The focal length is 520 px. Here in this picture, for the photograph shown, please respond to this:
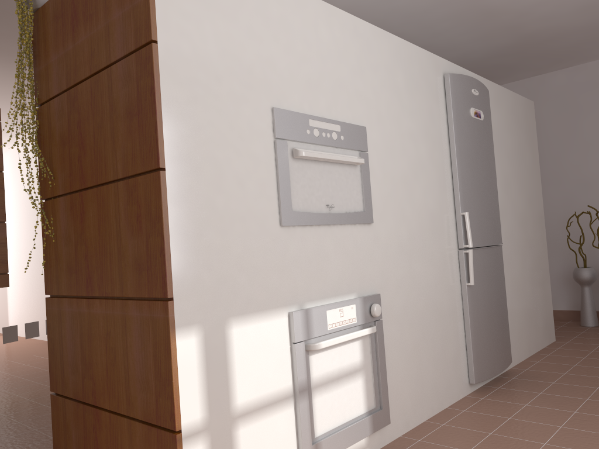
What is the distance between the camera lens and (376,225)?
8.03 ft

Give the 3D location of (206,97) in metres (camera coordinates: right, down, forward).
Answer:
(-0.31, -0.43, 1.75)

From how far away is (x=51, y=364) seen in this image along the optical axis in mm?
2144

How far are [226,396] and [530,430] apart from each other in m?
1.54

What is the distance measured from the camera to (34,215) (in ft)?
21.3

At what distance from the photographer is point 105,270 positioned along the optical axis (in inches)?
72.0

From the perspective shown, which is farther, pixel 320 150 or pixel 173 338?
pixel 320 150

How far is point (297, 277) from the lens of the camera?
201 cm

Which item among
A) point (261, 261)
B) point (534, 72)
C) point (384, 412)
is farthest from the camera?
point (534, 72)

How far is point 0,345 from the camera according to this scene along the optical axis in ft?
20.3

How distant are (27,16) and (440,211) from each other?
7.34ft

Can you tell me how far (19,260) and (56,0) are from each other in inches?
224

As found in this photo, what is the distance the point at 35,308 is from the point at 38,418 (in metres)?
3.77

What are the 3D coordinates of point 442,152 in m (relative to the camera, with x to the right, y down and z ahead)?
(0.83, -0.42, 3.02)

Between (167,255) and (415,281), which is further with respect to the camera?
(415,281)

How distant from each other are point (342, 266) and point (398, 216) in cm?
53

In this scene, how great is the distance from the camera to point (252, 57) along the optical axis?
1.93 meters

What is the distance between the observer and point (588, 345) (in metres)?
4.02

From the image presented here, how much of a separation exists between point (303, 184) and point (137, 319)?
2.66 ft

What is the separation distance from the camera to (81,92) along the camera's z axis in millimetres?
1926

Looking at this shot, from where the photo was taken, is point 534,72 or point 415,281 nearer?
point 415,281

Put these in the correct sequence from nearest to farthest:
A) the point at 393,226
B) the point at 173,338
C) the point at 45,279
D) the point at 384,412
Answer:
the point at 173,338
the point at 45,279
the point at 384,412
the point at 393,226

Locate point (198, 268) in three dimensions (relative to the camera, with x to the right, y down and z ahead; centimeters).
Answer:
(-33, 14, 167)
